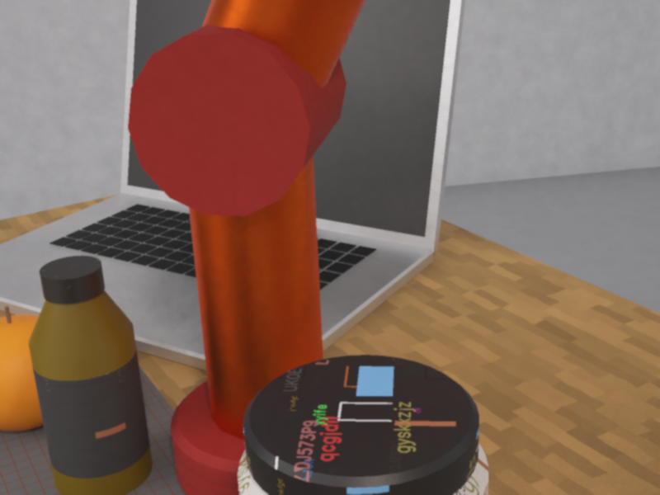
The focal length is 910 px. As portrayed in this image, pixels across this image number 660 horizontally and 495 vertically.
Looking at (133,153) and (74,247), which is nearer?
(74,247)

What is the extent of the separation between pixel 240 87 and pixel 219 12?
3.8 cm

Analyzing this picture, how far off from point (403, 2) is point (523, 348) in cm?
30.2

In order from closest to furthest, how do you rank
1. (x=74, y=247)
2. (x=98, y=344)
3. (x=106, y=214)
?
(x=98, y=344), (x=74, y=247), (x=106, y=214)

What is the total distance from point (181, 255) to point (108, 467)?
0.998 feet

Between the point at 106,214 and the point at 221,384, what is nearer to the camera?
the point at 221,384

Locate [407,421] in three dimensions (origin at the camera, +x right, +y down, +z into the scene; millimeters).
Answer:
(23, 51, 266)

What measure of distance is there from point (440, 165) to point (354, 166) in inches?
3.11

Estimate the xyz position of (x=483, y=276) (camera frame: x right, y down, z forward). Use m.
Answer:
(0.121, 0.023, 0.718)

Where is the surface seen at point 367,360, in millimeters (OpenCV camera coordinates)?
(12, 37, 301)

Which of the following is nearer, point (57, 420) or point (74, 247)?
point (57, 420)

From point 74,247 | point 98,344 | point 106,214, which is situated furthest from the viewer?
point 106,214

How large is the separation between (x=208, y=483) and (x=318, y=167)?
1.288 feet

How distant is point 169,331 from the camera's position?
0.63 meters

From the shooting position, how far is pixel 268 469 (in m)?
0.25

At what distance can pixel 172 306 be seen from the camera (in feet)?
2.18

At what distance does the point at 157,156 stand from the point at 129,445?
0.538 feet

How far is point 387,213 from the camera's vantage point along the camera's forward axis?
2.495 feet

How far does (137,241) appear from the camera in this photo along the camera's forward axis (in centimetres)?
78.7

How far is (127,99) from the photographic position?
0.90m

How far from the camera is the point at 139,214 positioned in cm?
85.0

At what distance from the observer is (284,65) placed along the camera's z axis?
0.37 m

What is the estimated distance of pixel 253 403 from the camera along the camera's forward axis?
279 mm
